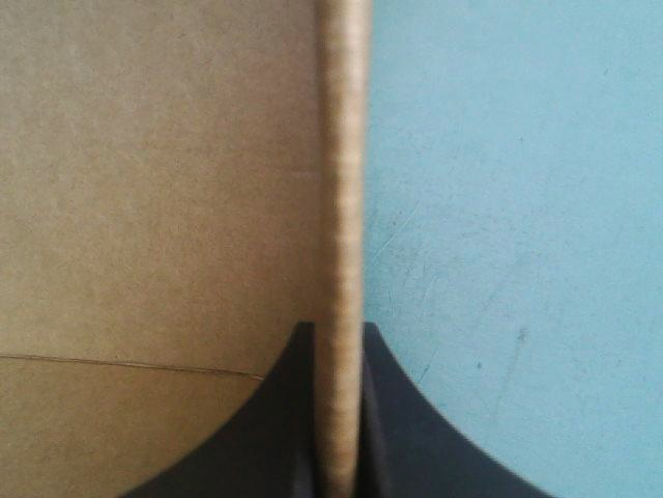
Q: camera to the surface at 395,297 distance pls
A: Around 37.3 cm
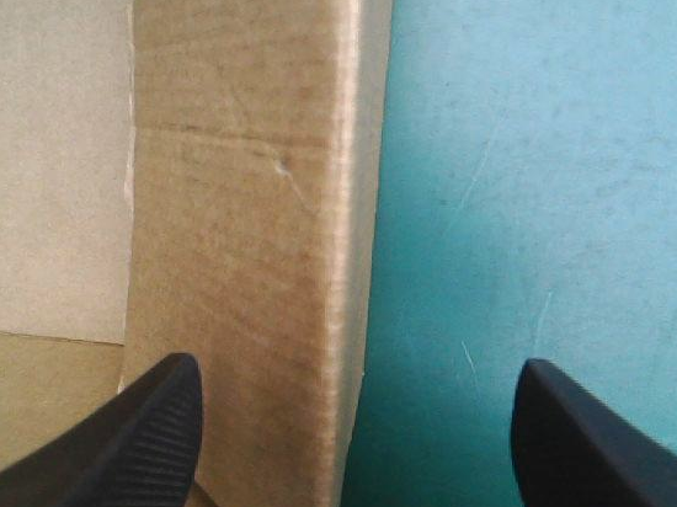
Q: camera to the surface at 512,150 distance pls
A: Around 20.3 cm
